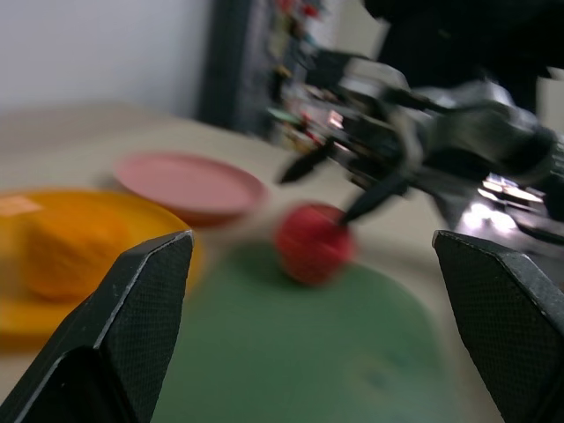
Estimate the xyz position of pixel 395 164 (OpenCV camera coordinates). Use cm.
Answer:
(9.3, -4.0, 28.6)

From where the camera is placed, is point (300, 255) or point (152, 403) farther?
point (300, 255)

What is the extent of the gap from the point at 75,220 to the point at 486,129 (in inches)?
13.62

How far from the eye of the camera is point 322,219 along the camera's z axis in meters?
0.301

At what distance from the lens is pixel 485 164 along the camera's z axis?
1.082ft

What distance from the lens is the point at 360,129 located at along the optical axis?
30.2 centimetres

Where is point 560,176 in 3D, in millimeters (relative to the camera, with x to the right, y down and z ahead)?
(277, -36, 341)

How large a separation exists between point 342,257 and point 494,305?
23.8cm

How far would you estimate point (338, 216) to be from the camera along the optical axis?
0.981 feet

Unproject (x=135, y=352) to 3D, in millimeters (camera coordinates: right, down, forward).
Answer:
(-28, 26, 65)

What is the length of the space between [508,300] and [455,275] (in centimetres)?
2.2

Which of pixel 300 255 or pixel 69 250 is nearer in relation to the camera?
pixel 69 250

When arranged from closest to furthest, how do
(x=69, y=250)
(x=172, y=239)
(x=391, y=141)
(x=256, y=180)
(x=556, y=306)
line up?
(x=556, y=306)
(x=172, y=239)
(x=69, y=250)
(x=391, y=141)
(x=256, y=180)

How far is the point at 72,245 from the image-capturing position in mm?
224

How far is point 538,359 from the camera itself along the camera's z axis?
0.198ft

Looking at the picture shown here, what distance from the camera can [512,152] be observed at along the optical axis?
0.326 meters

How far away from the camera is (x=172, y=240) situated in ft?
0.289

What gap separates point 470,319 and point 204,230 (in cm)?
32.2

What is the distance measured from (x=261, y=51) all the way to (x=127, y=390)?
3.931 feet

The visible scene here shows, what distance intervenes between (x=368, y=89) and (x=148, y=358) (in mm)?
254

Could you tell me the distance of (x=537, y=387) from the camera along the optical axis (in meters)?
0.061

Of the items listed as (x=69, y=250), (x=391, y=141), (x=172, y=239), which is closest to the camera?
(x=172, y=239)
